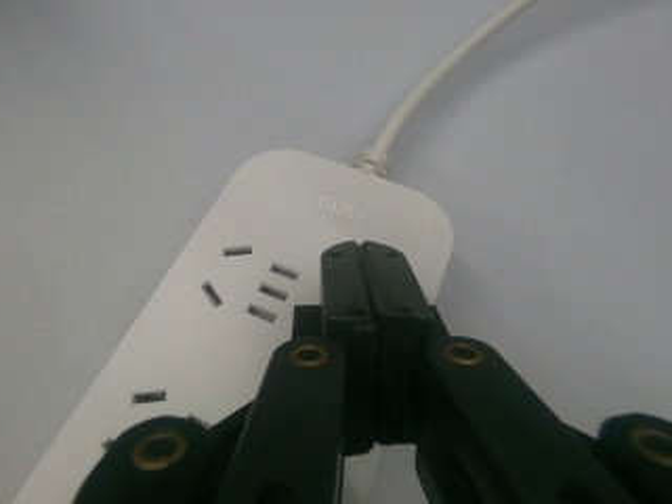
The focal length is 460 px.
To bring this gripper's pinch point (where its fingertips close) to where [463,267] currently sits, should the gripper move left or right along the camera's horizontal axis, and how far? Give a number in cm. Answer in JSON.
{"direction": "right", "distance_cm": 4.2}

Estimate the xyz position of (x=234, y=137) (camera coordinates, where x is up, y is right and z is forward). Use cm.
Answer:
(4.7, -4.2, 18.6)

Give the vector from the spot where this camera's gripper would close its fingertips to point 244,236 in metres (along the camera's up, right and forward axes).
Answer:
(0.011, -0.028, 0.016)

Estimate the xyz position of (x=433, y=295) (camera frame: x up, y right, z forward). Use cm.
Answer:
(-1.1, 2.4, 11.5)

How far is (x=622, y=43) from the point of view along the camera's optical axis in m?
0.23

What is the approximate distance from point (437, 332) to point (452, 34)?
19.1cm

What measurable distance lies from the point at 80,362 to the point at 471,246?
136 mm

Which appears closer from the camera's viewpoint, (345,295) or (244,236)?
(345,295)

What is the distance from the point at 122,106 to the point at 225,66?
4.9 centimetres

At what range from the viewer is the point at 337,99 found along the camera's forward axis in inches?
7.84

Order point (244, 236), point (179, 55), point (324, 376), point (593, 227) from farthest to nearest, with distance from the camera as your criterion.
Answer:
point (179, 55), point (593, 227), point (244, 236), point (324, 376)

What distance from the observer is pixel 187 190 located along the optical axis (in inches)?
6.77

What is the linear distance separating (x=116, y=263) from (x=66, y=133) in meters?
0.07

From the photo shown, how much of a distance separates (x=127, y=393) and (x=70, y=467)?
19 mm

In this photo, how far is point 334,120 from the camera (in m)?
0.19

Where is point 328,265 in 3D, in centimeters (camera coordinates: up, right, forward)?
(-0.3, -0.2, 9.1)

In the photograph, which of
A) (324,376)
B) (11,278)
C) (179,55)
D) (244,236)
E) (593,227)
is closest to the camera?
(324,376)

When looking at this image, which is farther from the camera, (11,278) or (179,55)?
(179,55)

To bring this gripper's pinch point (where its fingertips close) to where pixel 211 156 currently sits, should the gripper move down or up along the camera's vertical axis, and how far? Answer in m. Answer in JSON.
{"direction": "up", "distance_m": 0.045}

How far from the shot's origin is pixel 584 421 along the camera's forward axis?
0.454ft

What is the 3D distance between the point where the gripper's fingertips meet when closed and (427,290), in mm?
21

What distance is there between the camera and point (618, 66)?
0.22 m

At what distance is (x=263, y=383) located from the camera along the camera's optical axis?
0.07 m

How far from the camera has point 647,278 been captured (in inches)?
6.44

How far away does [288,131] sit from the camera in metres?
0.19

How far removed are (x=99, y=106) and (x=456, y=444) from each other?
19.7 cm

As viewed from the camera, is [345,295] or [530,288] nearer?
[345,295]
